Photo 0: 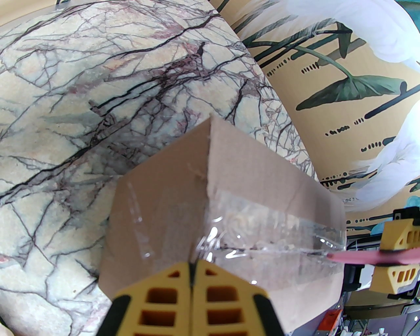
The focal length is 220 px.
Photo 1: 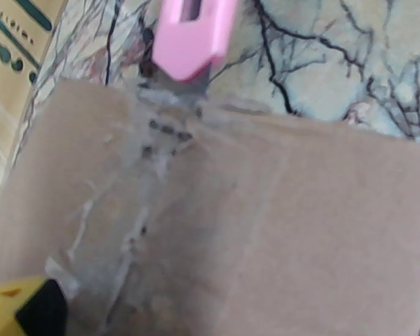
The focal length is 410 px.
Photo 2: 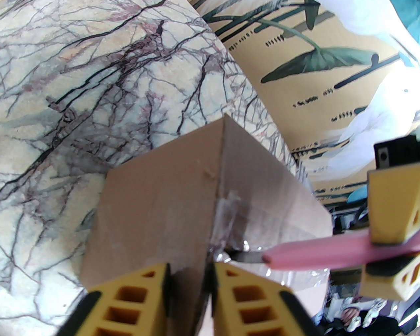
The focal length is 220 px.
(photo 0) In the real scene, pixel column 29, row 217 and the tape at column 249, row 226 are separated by 21 centimetres, point to point.
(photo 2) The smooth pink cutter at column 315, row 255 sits 8 centimetres from the camera.
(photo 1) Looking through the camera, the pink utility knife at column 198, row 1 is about 12 centimetres away.
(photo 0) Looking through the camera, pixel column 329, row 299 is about 15 centimetres away.
